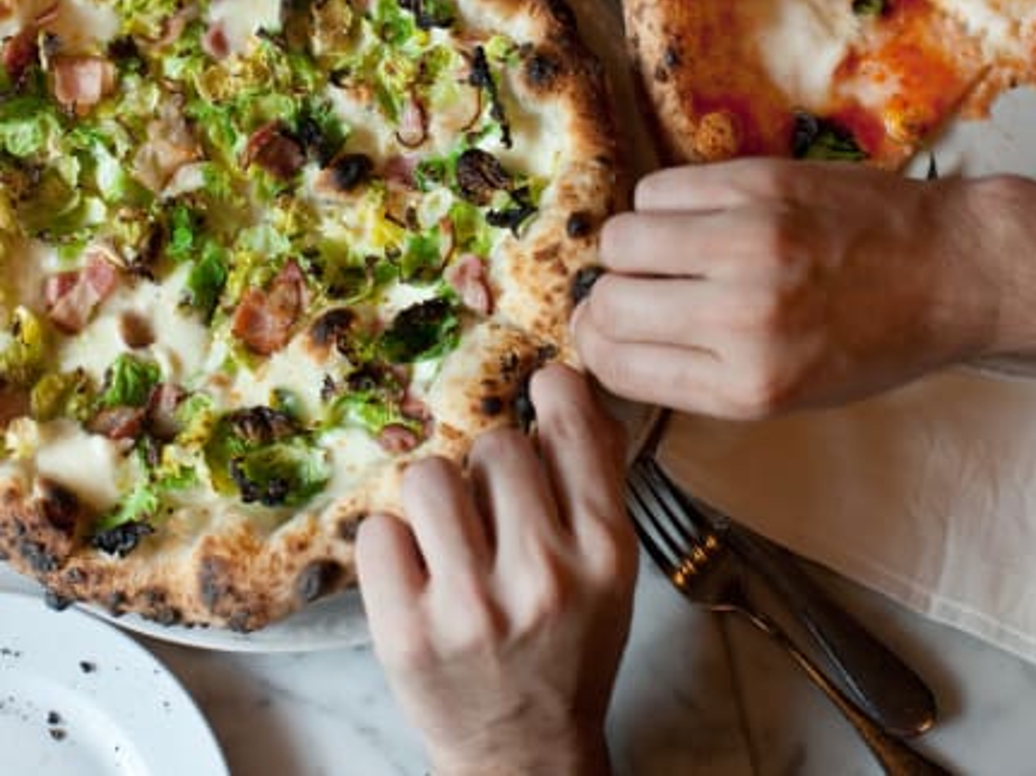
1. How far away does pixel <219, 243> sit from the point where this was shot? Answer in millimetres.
Approximately 818 mm.
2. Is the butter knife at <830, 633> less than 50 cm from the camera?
No.
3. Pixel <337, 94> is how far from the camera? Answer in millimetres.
That's 822 mm.
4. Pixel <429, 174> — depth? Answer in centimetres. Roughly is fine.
Somewhere near 81 cm.
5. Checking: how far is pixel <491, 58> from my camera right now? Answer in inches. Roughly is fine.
The camera is 32 in from pixel <491, 58>.
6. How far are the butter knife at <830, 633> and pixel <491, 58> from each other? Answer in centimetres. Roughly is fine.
Around 23 cm.
